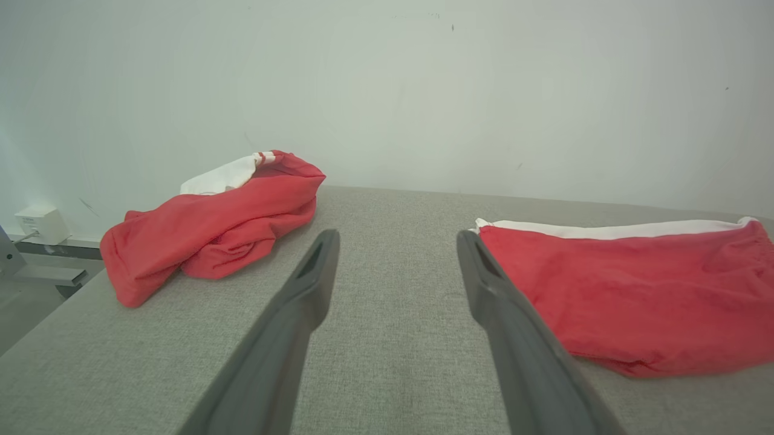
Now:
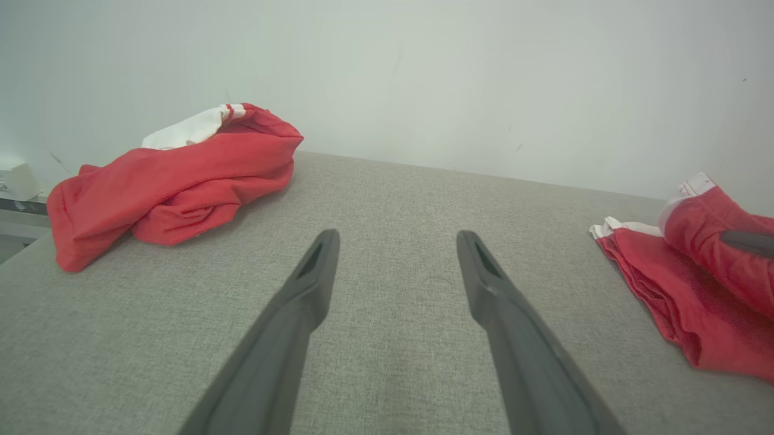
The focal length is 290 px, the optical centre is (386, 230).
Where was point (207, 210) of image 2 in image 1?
[249, 246]
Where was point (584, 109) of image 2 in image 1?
[576, 128]
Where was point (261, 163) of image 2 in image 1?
[291, 201]
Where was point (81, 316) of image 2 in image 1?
[147, 345]
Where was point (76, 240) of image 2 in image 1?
[136, 279]
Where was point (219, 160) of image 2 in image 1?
[256, 202]
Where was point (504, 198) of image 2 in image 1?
[508, 217]
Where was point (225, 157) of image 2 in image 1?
[261, 199]
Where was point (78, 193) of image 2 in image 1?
[127, 236]
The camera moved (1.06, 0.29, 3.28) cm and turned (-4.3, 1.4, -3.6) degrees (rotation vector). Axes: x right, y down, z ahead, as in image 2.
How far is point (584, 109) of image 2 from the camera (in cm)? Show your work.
Match in image 1: (576, 128)
Lens distortion: small
With the camera's turn undone = (576, 128) rotated by (4.3, -1.4, 3.6) degrees = (578, 117)
Disparity in y = 117 − 109 = 8 px, too small to triangulate
Depth ≈ 53.6 cm
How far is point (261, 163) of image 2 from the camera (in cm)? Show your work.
Match in image 1: (291, 201)
Lens distortion: small
With the camera's turn undone = (291, 201) rotated by (4.3, -1.4, 3.6) degrees = (285, 172)
Disparity in x = 285 − 261 = 24 px
Pixels from centre = 285 − 386 = -101 px
Depth = (focal length × move right − pixels from centre × move ahead) ÷ disparity = (290 × 1.06 − (-101) × 3.28) ÷ 24 = (307.4 − (-331.28)) ÷ 24 = 638.68 ÷ 24 = 26.6 cm
